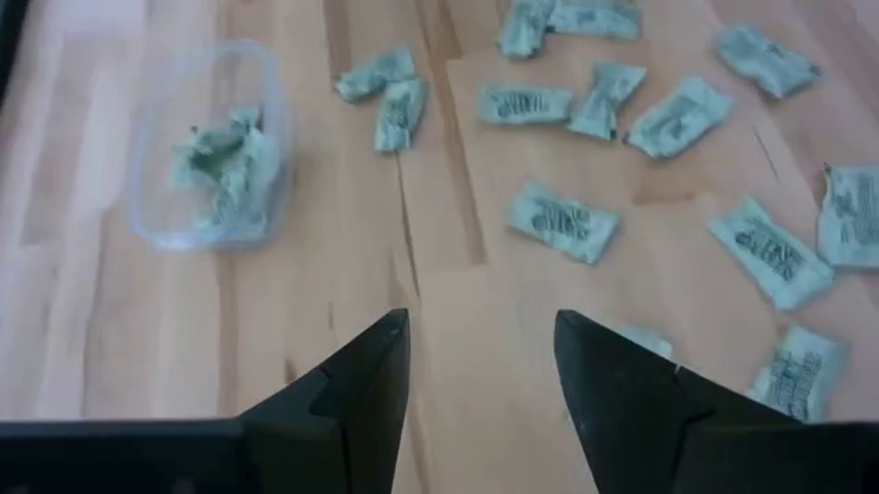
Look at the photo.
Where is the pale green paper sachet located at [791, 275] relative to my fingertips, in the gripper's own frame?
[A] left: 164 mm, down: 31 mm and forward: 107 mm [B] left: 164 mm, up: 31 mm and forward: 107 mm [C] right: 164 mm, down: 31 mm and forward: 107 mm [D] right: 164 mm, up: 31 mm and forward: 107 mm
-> [C] right: 164 mm, down: 31 mm and forward: 107 mm
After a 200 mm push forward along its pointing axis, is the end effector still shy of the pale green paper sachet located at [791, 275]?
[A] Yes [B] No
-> [B] No
